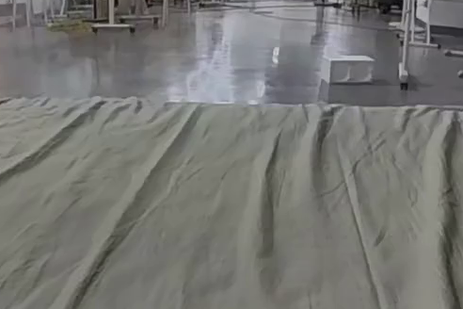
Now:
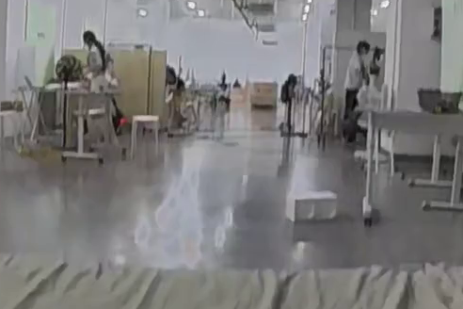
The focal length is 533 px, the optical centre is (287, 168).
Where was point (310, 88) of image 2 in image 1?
out of view
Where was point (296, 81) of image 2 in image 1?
out of view
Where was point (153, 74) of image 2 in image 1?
out of view
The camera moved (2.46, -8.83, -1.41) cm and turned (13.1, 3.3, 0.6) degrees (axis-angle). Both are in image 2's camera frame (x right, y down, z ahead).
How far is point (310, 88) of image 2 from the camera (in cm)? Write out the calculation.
In image 1: out of view, so can't triangulate
Depth by eye ≈ 731.4 cm
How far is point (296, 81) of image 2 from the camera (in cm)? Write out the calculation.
In image 1: out of view, so can't triangulate
Depth by eye ≈ 725.6 cm
